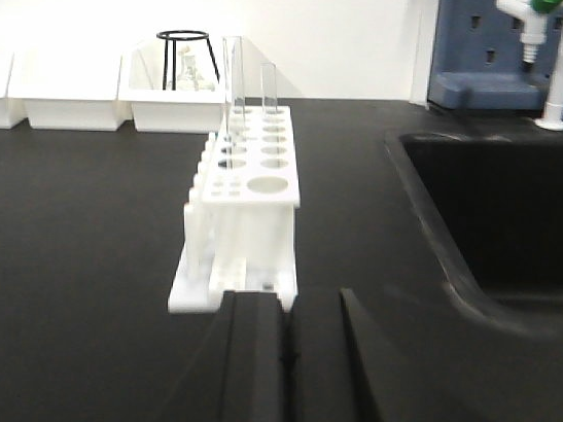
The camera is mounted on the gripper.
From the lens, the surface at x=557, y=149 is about 74.2 centimetres away.
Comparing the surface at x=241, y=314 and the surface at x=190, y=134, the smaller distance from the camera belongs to the surface at x=241, y=314.
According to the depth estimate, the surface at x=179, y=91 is 78.3 centimetres from the camera.
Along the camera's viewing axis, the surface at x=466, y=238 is 80.7 centimetres out.
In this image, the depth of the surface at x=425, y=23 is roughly 86.7 centimetres.
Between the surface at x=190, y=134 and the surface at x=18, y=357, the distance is 45.4 centimetres.
